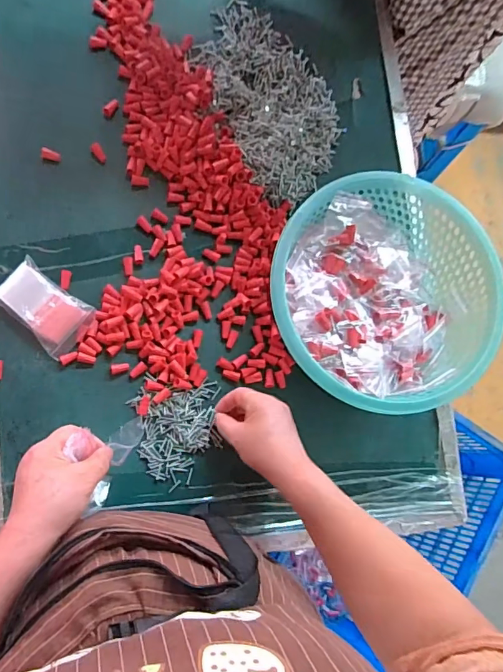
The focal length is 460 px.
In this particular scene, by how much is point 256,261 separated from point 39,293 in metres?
0.28

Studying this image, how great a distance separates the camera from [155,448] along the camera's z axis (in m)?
0.54

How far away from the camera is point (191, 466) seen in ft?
1.78

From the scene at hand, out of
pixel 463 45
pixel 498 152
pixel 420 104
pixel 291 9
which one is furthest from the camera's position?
pixel 498 152

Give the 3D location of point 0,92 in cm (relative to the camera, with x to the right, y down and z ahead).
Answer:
(-32.5, -30.6, 58.8)

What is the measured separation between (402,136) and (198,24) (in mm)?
330

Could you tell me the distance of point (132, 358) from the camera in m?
0.56

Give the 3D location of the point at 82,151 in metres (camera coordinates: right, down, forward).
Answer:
(-0.224, -0.233, 0.602)

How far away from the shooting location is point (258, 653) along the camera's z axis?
210mm

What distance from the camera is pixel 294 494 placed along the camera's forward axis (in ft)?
1.48

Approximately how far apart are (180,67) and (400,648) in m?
0.71

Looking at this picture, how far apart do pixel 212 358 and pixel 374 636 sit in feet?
1.12

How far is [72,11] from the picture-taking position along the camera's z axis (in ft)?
2.12

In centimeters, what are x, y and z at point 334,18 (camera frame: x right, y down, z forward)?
(11.0, -45.3, 76.9)

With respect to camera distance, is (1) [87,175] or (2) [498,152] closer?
(1) [87,175]

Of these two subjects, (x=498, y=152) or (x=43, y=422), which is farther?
(x=498, y=152)

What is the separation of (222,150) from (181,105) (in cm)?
8.5

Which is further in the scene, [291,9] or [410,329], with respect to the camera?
[291,9]

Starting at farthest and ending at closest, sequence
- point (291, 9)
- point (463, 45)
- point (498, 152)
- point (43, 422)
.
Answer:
point (498, 152) → point (463, 45) → point (291, 9) → point (43, 422)

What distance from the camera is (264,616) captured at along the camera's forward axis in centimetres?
25.2

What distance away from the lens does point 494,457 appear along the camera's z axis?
3.994 ft

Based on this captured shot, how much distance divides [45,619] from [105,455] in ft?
0.52

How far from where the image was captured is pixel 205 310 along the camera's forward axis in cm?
59.0
